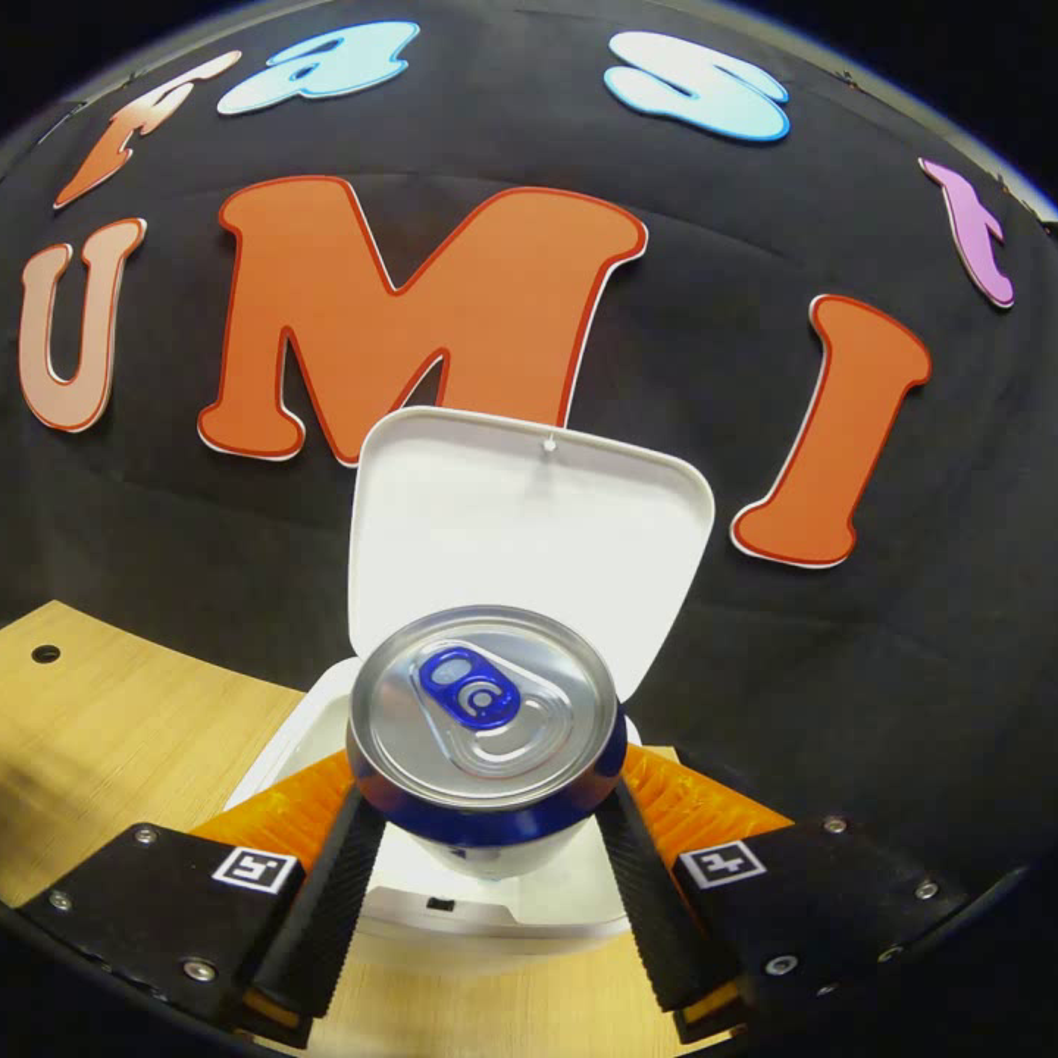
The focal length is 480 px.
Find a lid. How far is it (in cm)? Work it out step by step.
Position in the image: (526, 516)
Opposite edges: (351, 523), (692, 578)
Apparent size = √((692 - 351)² + (578 - 523)²) = 345 px
Actual size ≈ 19.0 cm
Distance from the camera = focal length × actual size / apparent size = 480 × 19.0 / 345 = 26.4 cm
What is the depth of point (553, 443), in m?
0.219
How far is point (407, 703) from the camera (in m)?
0.095
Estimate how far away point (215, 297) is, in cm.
32.6
